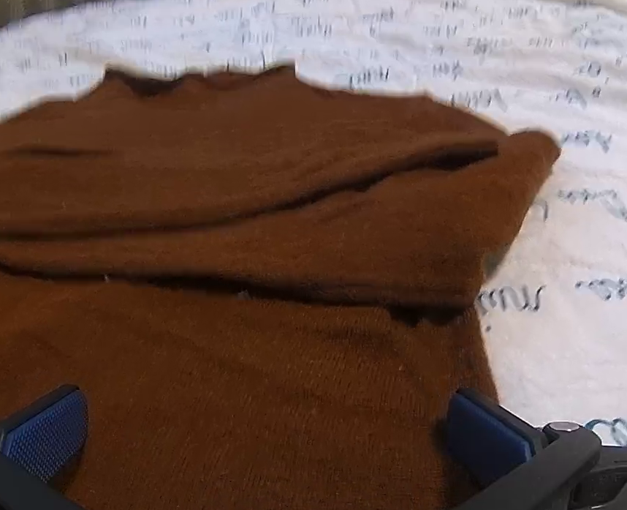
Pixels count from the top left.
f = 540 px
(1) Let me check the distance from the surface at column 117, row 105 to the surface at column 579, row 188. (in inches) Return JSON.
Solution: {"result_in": 13.0}
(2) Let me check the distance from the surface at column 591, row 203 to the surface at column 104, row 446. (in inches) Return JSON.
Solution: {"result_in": 9.4}
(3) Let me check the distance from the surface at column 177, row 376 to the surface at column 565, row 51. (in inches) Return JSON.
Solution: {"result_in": 17.1}
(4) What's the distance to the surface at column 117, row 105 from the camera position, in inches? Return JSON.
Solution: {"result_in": 15.4}
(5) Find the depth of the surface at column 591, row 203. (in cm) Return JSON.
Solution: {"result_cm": 24.6}
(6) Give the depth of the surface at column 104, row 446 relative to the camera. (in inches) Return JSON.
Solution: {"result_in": 5.8}
